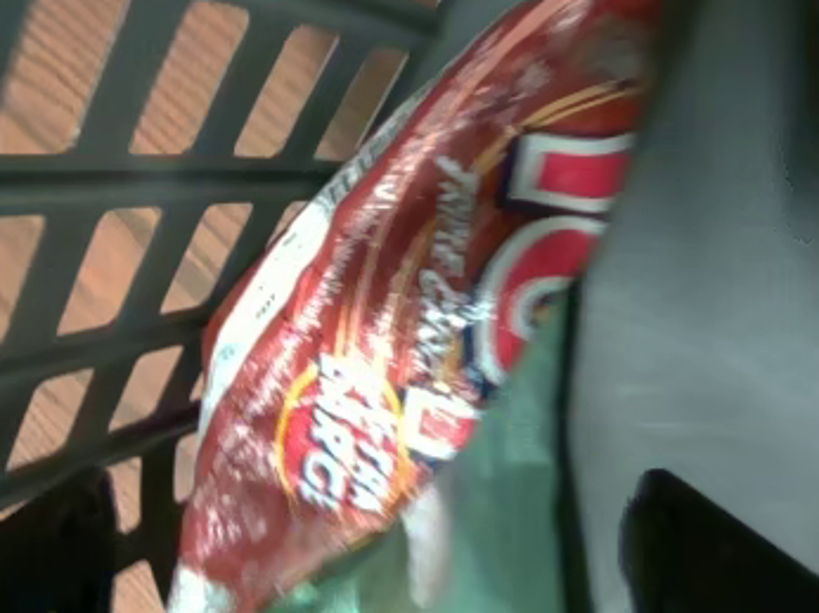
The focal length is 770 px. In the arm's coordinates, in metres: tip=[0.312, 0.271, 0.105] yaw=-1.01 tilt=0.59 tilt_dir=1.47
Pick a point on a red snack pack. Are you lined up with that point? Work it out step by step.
Red snack pack: at (372, 325)
Where the gripper would land: (470, 417)
Error right in the picture ≈ -0.018 m
Error up in the picture ≈ 0.013 m
Picture right, in the arm's axes = (cos(yaw), sin(yaw)) = (cos(-1.01), sin(-1.01)) = (0.532, -0.847)
Picture up, in the arm's axes = (-sin(yaw), cos(yaw)) = (0.847, 0.532)
Move = error right * picture right + error up * picture up = -0.018 * (0.532, -0.847) + 0.013 * (0.847, 0.532) = (0.001, 0.022) m
Goal = tip + move = (0.312, 0.271) + (0.001, 0.022) = (0.313, 0.293) m
Length of the move = sqrt(0.001^2 + 0.022^2) = 0.022 m
Lined up (within 0.02 m)? 0.022 >= 0.02, so no
